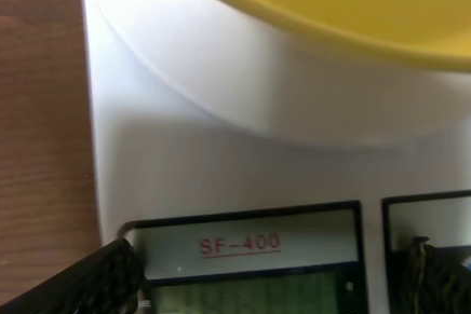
how much further does the gripper need to advance to be level with the scale at pixel (252,152) approximately 1.4 centimetres
side-to-side offset of the scale at pixel (252,152) from fingertips left by 0.5 centimetres
Vertical offset of the scale at pixel (252,152) w.r.t. gripper axis, tool frame. up by 2.7 centimetres
